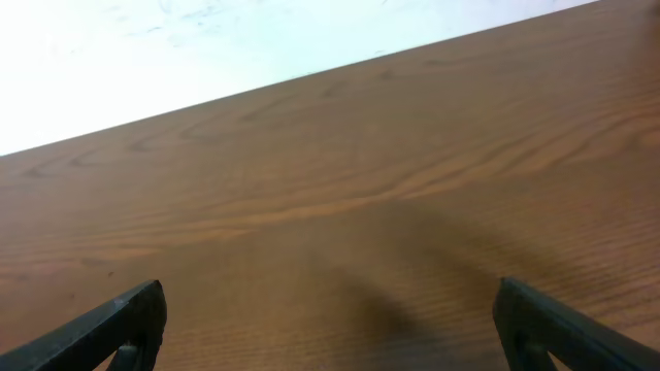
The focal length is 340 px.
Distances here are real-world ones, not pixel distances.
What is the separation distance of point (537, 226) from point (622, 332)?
0.087 metres

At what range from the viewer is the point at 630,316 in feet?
0.670

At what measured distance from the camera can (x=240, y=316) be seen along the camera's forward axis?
0.269 metres

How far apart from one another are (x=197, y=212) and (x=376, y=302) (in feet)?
0.765

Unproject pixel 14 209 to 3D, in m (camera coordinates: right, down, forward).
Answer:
(-0.456, 0.038, 0.485)

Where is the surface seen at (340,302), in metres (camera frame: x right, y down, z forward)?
(0.011, 0.091, 0.257)

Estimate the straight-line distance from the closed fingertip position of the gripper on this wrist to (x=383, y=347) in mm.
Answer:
156

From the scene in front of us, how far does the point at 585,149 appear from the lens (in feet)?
1.023

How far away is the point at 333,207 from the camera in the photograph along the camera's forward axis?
33.6 centimetres

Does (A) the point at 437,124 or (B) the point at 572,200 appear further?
(A) the point at 437,124

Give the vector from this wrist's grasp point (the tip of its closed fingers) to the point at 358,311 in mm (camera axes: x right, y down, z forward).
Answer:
(24, 60, 154)

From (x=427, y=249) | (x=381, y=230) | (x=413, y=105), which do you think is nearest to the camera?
(x=427, y=249)

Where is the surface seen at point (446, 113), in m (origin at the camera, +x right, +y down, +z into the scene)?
(0.146, -0.086, 0.408)

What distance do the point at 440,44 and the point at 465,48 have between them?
47 millimetres

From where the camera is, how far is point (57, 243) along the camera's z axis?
401 mm

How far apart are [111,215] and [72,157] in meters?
0.245

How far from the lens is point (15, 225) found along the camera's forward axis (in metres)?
0.454

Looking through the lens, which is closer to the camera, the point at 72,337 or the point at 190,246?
the point at 72,337

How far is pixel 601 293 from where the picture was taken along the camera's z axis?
217mm

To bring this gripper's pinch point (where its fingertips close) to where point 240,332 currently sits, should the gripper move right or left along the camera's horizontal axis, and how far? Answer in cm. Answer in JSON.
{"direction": "left", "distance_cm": 6.7}

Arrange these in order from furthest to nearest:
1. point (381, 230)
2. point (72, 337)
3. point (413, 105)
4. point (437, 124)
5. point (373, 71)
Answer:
1. point (373, 71)
2. point (413, 105)
3. point (437, 124)
4. point (381, 230)
5. point (72, 337)

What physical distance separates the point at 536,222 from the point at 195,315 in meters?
0.291

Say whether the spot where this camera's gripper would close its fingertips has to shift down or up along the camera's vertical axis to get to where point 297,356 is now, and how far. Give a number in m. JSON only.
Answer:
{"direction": "down", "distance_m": 0.087}

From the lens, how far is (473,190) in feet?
1.010

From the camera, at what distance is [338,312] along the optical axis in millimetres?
252

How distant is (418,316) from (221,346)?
0.149 m

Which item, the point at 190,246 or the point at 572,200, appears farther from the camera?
the point at 190,246
